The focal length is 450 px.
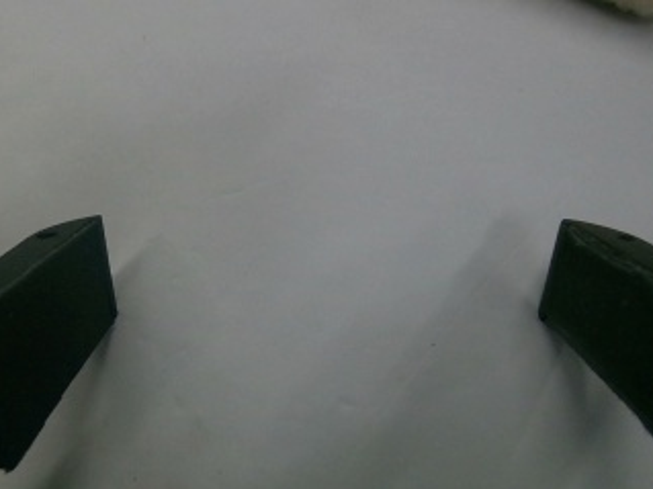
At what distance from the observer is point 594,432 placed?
0.091 m

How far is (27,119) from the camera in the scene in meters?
0.113

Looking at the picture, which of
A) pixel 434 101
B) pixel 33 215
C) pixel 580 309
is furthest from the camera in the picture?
pixel 434 101

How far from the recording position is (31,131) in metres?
0.112

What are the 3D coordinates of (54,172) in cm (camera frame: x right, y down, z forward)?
(-6.9, -1.8, 10.7)

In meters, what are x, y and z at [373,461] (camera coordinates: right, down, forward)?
(0.009, 0.042, 0.086)

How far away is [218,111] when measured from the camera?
0.119 m

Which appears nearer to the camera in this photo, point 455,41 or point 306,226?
point 306,226

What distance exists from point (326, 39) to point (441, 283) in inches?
3.17

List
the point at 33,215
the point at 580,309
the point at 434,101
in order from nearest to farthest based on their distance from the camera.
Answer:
the point at 580,309
the point at 33,215
the point at 434,101

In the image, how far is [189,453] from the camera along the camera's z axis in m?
0.084

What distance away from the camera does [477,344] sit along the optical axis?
97 mm

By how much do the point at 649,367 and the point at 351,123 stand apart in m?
0.084

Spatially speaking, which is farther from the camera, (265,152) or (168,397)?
(265,152)

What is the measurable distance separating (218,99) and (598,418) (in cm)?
11.7

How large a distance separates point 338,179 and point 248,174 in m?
0.023

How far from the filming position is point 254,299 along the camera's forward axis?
0.098 metres

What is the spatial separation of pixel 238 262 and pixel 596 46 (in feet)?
0.419

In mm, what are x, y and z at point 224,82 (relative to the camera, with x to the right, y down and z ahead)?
(-29, -45, 123)

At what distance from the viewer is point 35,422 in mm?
63

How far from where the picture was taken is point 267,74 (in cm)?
12.5

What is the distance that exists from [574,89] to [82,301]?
13.8 centimetres

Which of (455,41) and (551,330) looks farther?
(455,41)
